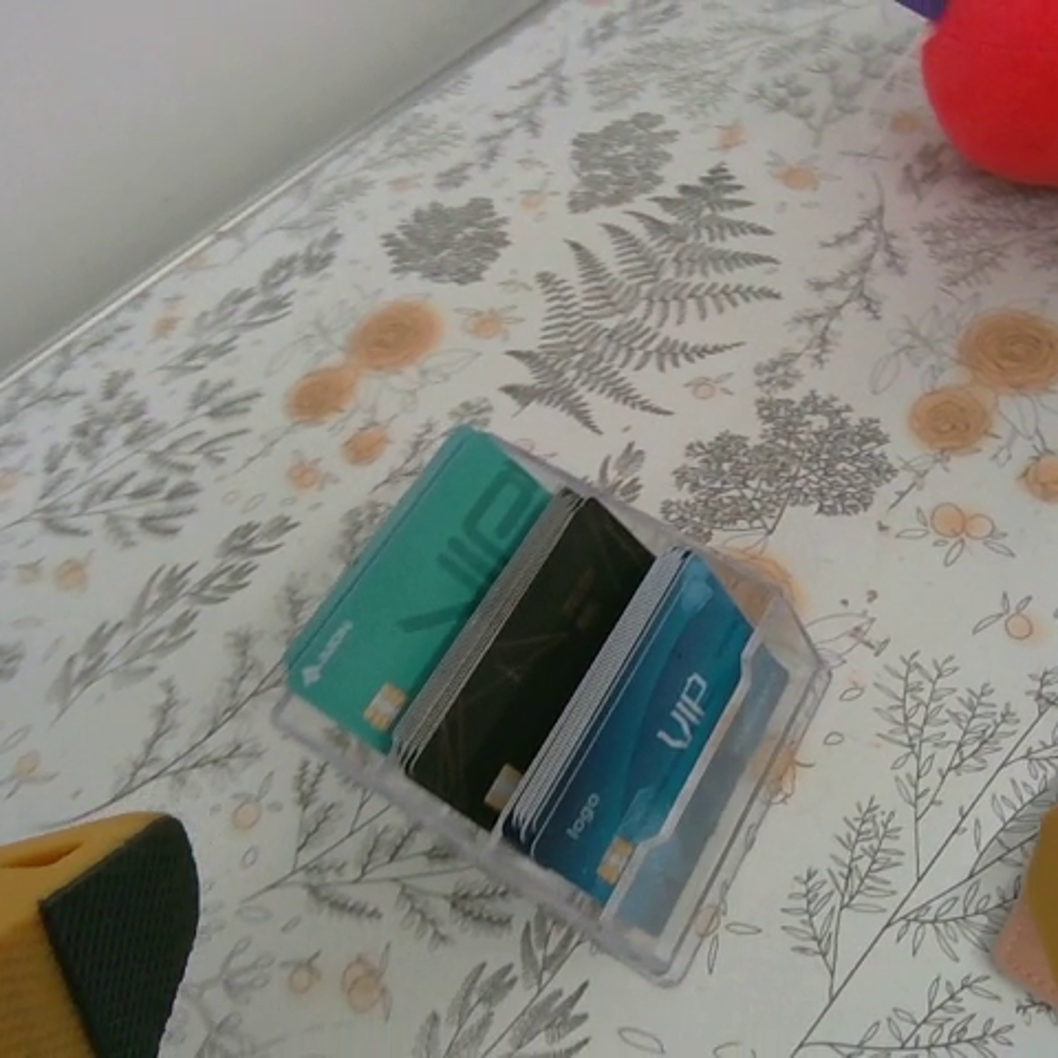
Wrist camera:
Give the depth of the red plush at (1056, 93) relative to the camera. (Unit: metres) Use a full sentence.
The red plush at (1056, 93) has a depth from the camera of 0.297 metres.
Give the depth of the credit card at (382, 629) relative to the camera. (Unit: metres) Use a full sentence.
The credit card at (382, 629) has a depth from the camera of 0.234 metres.
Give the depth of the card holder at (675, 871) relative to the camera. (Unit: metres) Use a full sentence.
The card holder at (675, 871) has a depth from the camera of 0.246 metres.
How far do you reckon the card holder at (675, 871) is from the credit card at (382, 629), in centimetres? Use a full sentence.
Between the card holder at (675, 871) and the credit card at (382, 629), the distance is 10.7 centimetres.
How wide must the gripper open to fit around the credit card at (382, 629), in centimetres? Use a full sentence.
In reality, the credit card at (382, 629) is 3.4 centimetres wide.
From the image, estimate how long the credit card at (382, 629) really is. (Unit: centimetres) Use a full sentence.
Lengthwise, the credit card at (382, 629) comes in at around 8.9 centimetres.
